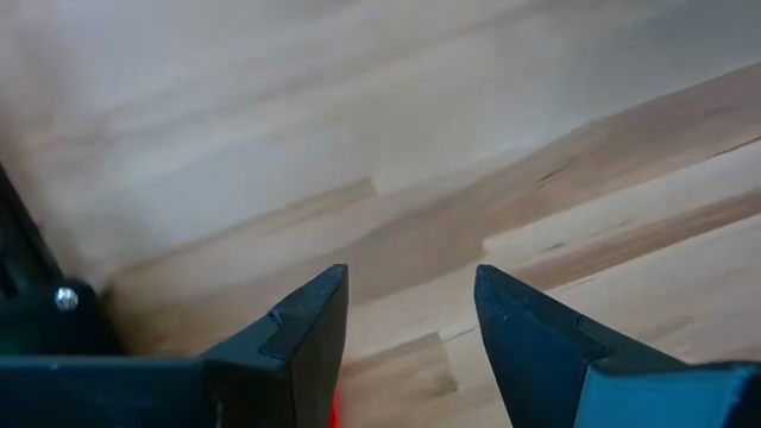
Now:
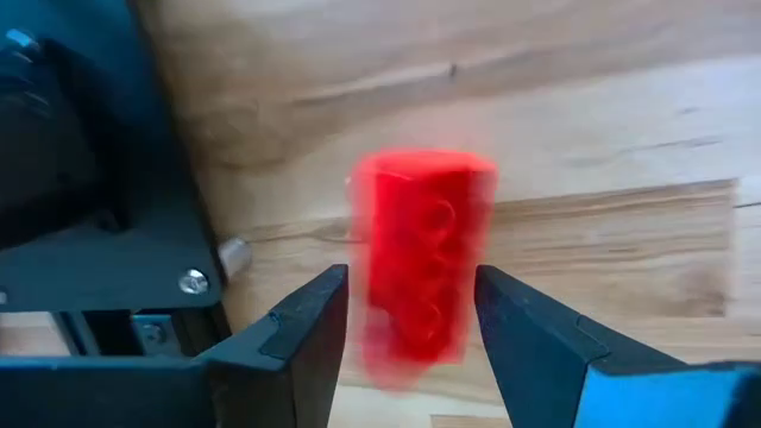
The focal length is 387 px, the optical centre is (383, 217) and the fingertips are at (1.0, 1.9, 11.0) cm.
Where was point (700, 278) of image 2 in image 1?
[443, 376]
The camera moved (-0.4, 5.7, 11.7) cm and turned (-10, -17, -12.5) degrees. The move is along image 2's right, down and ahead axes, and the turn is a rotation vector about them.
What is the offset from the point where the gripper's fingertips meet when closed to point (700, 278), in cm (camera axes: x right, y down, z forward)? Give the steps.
Match in image 1: (443, 376)
Lens distortion: small
Corrected for the turn = (443, 376) rotated by (10, 17, 12.5) degrees = (531, 333)
Parallax in x = 531 - 700 = -169 px
Pixels from centre = 531 - 383 = 148 px
Depth = (focal length * move right - pixels from centre * move ahead) / parallax = (387 * (-0.4) - 148 * 11.7) / (-169) = (-154.8 - 1731.6) / (-169) = -1886.4 / (-169) = 11.2 cm
Right of the camera ~ 9.4 cm
Down from the camera ~ 1.8 cm
From the fingertips = (right, down, depth) - fingertips = (9.4, 1.8, 11.2) - (1.0, 1.9, 11.0) = (8.4, -0.1, 0.2) cm
Between the fingers? no
